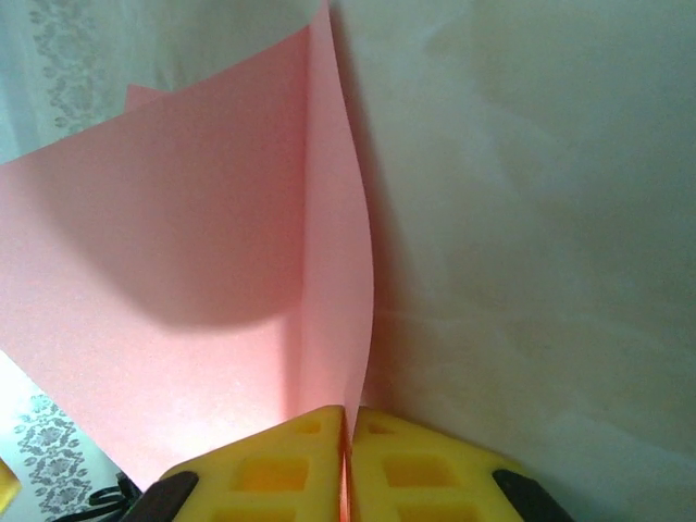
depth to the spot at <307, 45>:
0.083m.
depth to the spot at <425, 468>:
0.071m.
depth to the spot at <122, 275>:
0.119m.
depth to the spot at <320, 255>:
0.092m.
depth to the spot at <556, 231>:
0.054m.
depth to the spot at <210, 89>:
0.093m.
